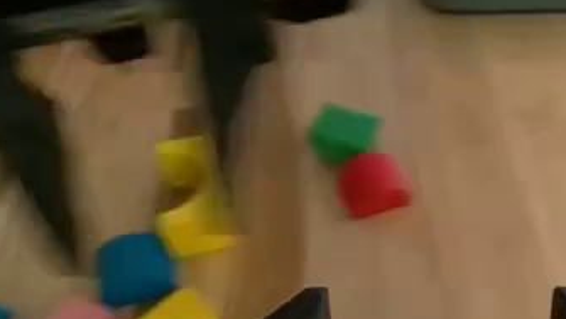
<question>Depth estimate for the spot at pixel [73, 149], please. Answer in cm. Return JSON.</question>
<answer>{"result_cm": 37.7}</answer>
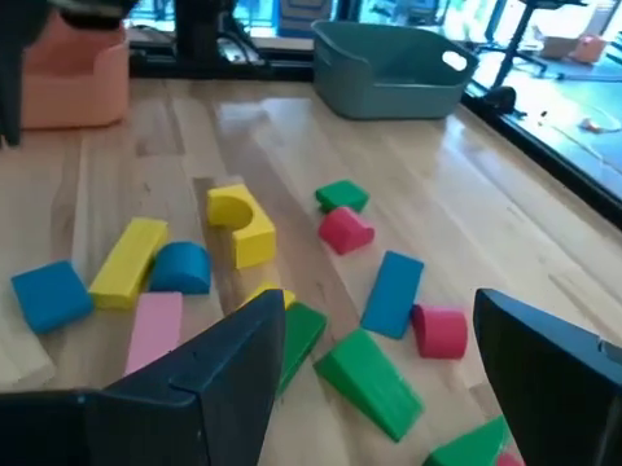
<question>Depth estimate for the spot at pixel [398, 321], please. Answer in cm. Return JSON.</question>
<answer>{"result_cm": 28.0}</answer>
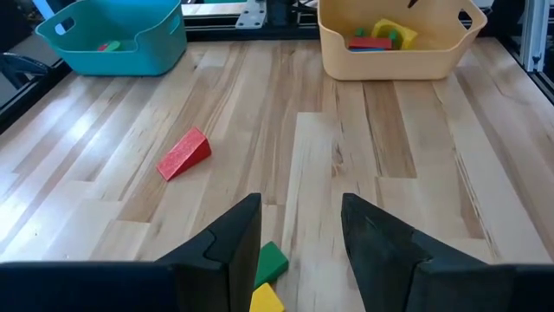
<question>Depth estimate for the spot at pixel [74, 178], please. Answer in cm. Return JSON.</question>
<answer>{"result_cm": 32.4}</answer>
